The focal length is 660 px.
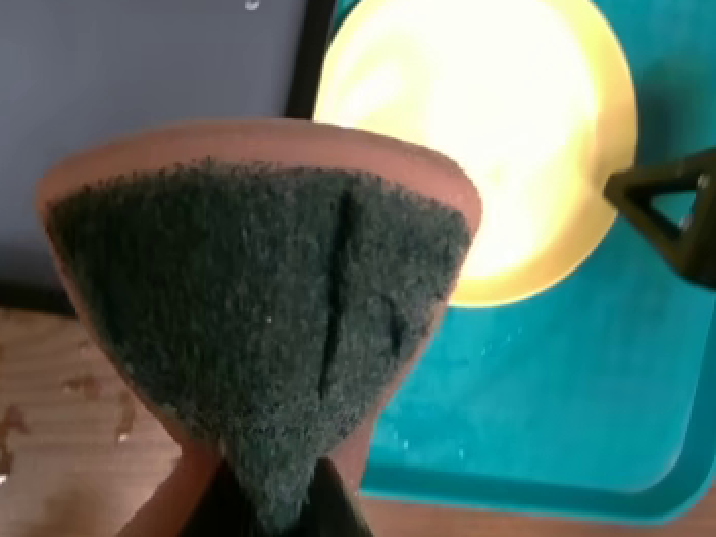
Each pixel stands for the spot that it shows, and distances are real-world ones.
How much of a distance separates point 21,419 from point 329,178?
306 mm

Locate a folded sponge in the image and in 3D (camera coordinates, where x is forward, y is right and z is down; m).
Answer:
(262, 293), at (0.078, -0.011, 0.003)

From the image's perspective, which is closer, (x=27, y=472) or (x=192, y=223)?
(x=192, y=223)

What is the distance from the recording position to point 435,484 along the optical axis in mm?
385

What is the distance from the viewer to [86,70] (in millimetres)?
308

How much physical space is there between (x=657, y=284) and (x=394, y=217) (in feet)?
1.273

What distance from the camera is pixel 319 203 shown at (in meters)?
0.077

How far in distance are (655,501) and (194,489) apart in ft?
1.383

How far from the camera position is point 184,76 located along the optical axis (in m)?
0.323

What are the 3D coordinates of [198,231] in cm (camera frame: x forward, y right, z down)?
(7.5, -1.9, -0.4)

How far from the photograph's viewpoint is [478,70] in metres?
0.373

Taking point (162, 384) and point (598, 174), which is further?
point (598, 174)

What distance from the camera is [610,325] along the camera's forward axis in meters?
0.418

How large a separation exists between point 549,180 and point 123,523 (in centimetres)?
30.2

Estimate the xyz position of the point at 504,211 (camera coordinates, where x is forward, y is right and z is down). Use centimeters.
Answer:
(38.6, 8.1, -3.2)

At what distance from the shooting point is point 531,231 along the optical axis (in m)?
0.393

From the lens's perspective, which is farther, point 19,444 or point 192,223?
point 19,444

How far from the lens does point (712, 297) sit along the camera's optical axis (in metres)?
0.440
